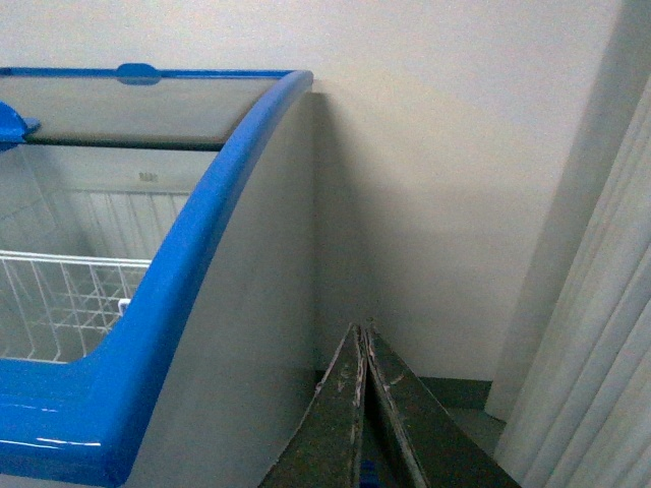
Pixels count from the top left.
[request] I'd like to know the distance between the surface at [594, 137] and the surface at [356, 371].
a: 404 mm
b: 1156 mm
c: 684 mm
d: 239 mm
[reply] c
[request] Estimate depth: the surface at [356, 371].
a: 80 mm
b: 117 mm
[reply] a
[request] camera to the surface at [627, 420] distance pls
a: 349 mm
b: 492 mm
[reply] b
[request] Say how far the surface at [424, 25] is from the surface at [554, 316].
a: 490 mm
b: 1068 mm
c: 723 mm
[reply] a
[request] Depth of the surface at [424, 25] from the viewer?
a: 564 mm
b: 1119 mm
[reply] a
[request] Compute the norm of the vector from the surface at [627, 420] to the surface at [314, 109].
a: 912 mm
b: 601 mm
c: 395 mm
[reply] b
